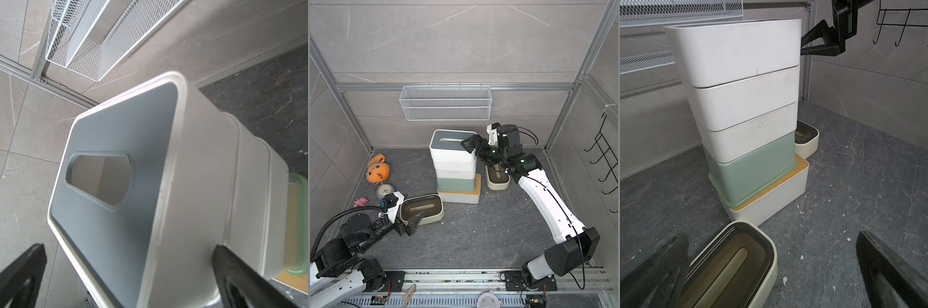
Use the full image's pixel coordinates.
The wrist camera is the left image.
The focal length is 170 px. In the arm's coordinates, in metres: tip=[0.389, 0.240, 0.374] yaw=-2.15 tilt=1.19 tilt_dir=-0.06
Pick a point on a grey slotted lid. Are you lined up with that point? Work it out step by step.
Grey slotted lid: at (114, 213)
Where the gripper would land, going straight down: (132, 252)
Error right in the image ≈ -0.017 m
Error up in the image ≈ 0.021 m
Image right, in the arm's axes = (cos(yaw), sin(yaw)) = (cos(-2.15), sin(-2.15)) = (-0.547, -0.837)
Image up, in the arm's axes = (-sin(yaw), cos(yaw)) = (0.837, -0.547)
Move = error right * image right + error up * image up = -0.017 * (-0.547, -0.837) + 0.021 * (0.837, -0.547) = (0.027, 0.003) m
New position = tip + move = (0.389, 0.240) + (0.027, 0.003) = (0.416, 0.243) m
Length of the move = sqrt(0.027^2 + 0.003^2) = 0.027 m
Lined up (within 0.02 m)? 0.027 >= 0.02, so no
